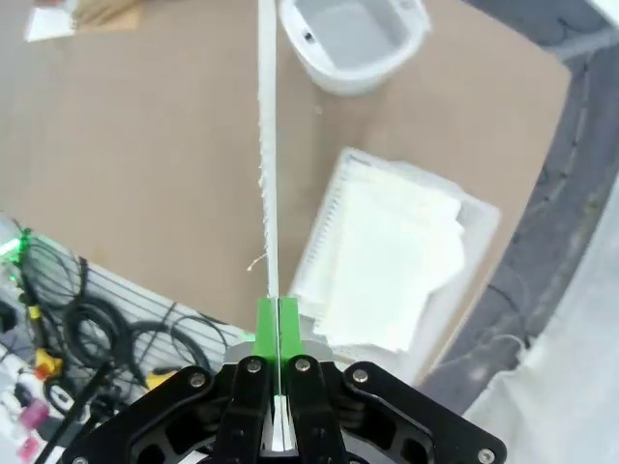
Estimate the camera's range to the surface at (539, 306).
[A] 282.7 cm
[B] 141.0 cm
[B]
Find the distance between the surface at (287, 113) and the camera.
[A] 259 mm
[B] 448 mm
[B]
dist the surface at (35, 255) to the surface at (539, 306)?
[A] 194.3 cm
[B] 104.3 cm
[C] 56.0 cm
[A]
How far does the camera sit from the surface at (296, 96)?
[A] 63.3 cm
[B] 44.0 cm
[B]
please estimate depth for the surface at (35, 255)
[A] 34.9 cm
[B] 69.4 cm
[B]
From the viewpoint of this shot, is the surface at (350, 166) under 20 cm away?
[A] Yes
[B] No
[B]
